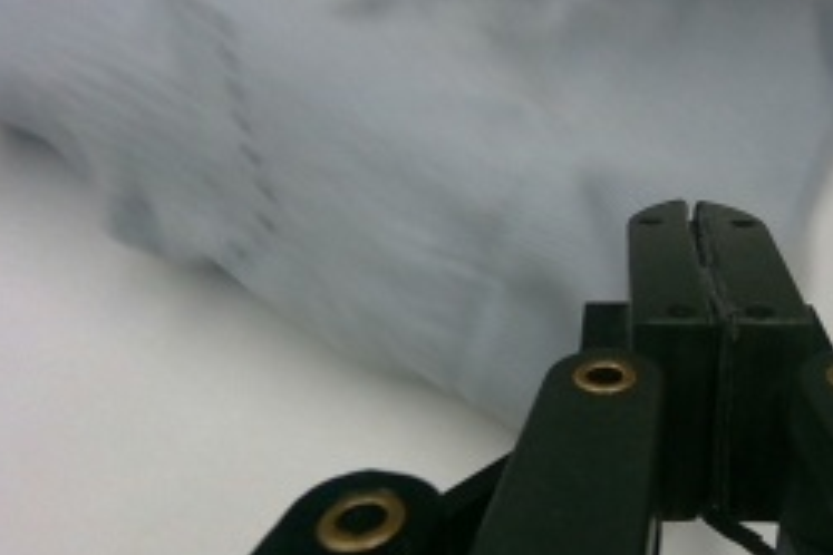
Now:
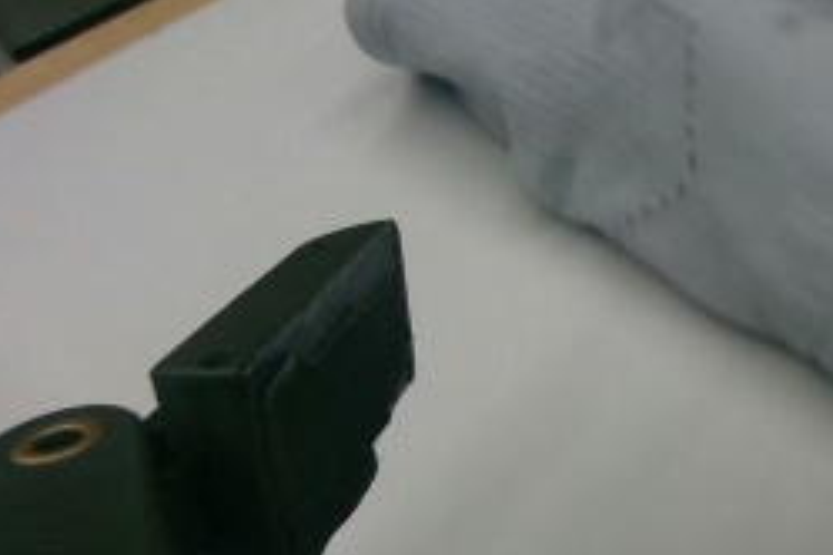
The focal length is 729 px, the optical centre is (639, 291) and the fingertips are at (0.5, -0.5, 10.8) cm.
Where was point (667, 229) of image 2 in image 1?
[269, 270]
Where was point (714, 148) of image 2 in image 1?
[284, 171]
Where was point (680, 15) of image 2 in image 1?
[208, 9]
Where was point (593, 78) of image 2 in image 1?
[133, 98]
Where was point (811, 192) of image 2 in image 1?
[406, 208]
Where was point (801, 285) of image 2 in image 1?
[419, 315]
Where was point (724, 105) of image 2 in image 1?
[281, 118]
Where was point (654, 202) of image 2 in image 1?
[245, 241]
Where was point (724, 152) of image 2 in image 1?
[295, 174]
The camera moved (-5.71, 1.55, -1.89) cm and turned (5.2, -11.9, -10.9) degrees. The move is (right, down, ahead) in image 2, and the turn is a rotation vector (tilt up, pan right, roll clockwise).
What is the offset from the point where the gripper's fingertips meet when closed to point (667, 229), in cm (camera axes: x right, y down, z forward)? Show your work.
Same point in image 1: (269, 270)
Lens distortion: small
With the camera's turn undone = (269, 270) rotated by (-5.2, 11.9, 10.9) degrees = (447, 285)
Shift in x = 447 - 667 = -220 px
Pixels from centre = 447 - 639 = -192 px
Depth = (focal length * move right - pixels from centre * move ahead) / shift = (729 * (-5.71) - (-192) * (-1.89)) / (-220) = (-4162.59 - 362.88) / (-220) = -4525.47 / (-220) = 20.6 cm
Right of the camera = (x - centre x) * depth / focal length = (667 - 639) * 20.6 / 729 = 0.8 cm
Down from the camera = (y - centre y) * depth / focal length = (229 - 291) * 20.6 / 729 = -1.8 cm
From the fingertips = (right, down, depth) - fingertips = (0.8, -1.8, 20.6) - (0.5, -0.5, 10.8) = (0.3, -1.3, 9.8) cm
Between the fingers? no
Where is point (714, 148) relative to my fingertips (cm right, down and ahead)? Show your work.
Same point in image 1: (284, 171)
Lens distortion: small
With the camera's turn undone = (284, 171) rotated by (-5.2, 11.9, 10.9) degrees = (479, 198)
Shift in x = 479 - 714 = -235 px
Pixels from centre = 479 - 639 = -160 px
Depth = (focal length * move right - pixels from centre * move ahead) / shift = (729 * (-5.71) - (-160) * (-1.89)) / (-235) = (-4162.59 - 302.4) / (-235) = -4464.99 / (-235) = 19.0 cm
Right of the camera = (x - centre x) * depth / focal length = (714 - 639) * 19.0 / 729 = 2.0 cm
Down from the camera = (y - centre y) * depth / focal length = (148 - 291) * 19.0 / 729 = -3.7 cm
From the fingertips = (right, down, depth) - fingertips = (2.0, -3.7, 19.0) - (0.5, -0.5, 10.8) = (1.5, -3.2, 8.2) cm
Between the fingers? no
